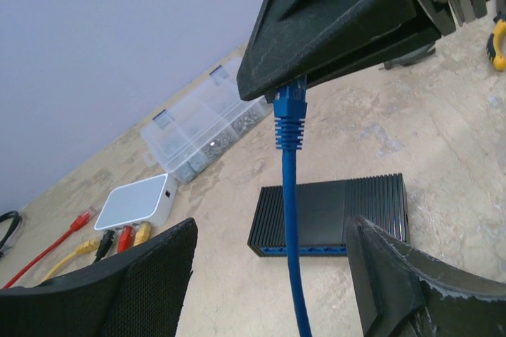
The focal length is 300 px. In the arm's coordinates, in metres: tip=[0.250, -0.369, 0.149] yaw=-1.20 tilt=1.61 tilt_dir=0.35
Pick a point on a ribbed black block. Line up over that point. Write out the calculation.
Ribbed black block: pixel (369, 196)
Going straight down, the gripper lands at: (346, 309)
Gap right in the picture: about 0.039 m
Gap up in the picture: about 0.078 m
Picture right, in the arm's axes = (cos(yaw), sin(yaw)) = (cos(-1.20), sin(-1.20)) = (0.362, -0.932)
Picture up, in the arm's axes = (-sin(yaw), cos(yaw)) = (0.932, 0.362)
Move = gap right * picture right + gap up * picture up = 0.039 * (0.362, -0.932) + 0.078 * (0.932, 0.362) = (0.087, -0.008) m
Goal = tip + move = (0.250, -0.369) + (0.087, -0.008) = (0.337, -0.377) m
Distance to move = sqrt(0.087^2 + (-0.008)^2) = 0.087 m
Lined up to begin with (within 0.02 m)? 0.087 >= 0.02, so no
